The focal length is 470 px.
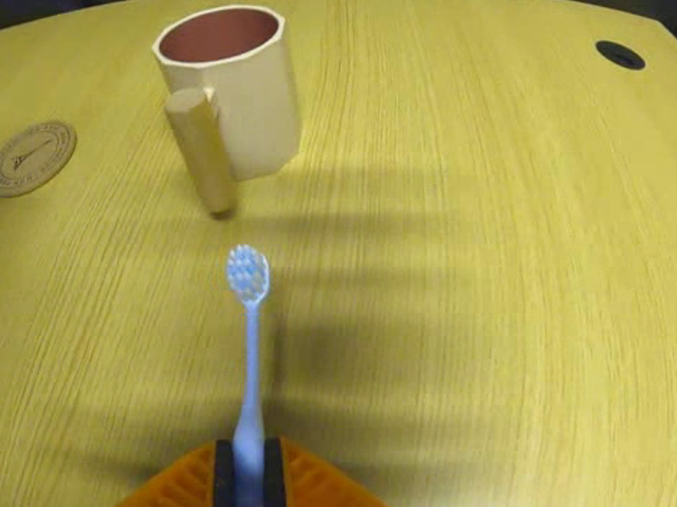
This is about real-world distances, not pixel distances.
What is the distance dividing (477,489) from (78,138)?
0.399 meters

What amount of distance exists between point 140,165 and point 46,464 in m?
0.239

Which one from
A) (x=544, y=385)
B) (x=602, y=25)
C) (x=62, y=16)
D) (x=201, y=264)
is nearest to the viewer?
(x=544, y=385)

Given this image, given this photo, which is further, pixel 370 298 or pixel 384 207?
pixel 384 207

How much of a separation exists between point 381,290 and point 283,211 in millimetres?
83

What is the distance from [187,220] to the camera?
28.0cm

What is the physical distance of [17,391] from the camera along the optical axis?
0.214 metres

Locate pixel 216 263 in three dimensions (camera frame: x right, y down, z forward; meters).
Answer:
(-0.071, 0.007, 0.262)

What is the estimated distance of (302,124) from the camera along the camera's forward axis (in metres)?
0.326

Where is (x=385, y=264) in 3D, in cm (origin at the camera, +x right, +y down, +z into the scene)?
(2.7, 0.7, 26.0)

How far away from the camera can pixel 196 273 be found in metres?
0.259

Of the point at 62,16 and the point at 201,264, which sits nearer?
the point at 201,264

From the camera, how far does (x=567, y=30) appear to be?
0.401 m

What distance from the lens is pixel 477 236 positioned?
0.268 m

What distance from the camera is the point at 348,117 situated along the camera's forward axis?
12.87 inches

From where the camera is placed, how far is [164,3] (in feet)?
1.509

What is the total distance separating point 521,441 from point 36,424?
10.27 inches

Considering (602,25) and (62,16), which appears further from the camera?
(62,16)

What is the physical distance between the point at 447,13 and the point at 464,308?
0.358 metres

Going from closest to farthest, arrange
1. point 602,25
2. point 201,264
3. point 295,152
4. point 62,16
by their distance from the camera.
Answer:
1. point 201,264
2. point 295,152
3. point 602,25
4. point 62,16

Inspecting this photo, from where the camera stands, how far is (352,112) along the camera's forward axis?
33.0cm

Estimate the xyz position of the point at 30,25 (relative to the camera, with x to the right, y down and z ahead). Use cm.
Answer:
(-42.4, -38.2, 48.0)

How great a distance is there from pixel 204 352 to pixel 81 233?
135 mm
